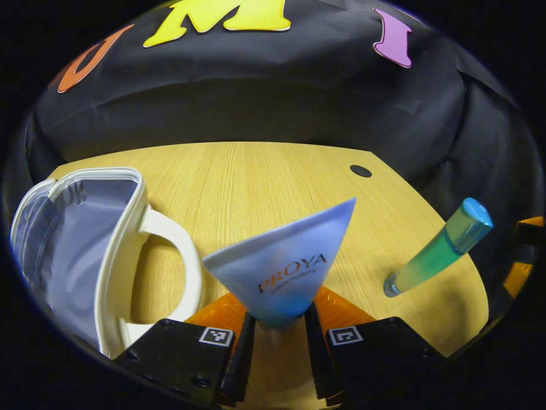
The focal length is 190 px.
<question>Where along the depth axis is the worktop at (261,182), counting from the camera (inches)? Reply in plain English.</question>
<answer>In camera coordinates, the worktop at (261,182) has a depth of 11.7 inches.</answer>
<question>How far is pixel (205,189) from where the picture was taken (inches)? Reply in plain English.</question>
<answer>As far as I can tell, pixel (205,189) is 10.6 inches from the camera.</answer>
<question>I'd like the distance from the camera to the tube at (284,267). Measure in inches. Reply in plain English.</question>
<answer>The camera is separated from the tube at (284,267) by 2.9 inches.</answer>
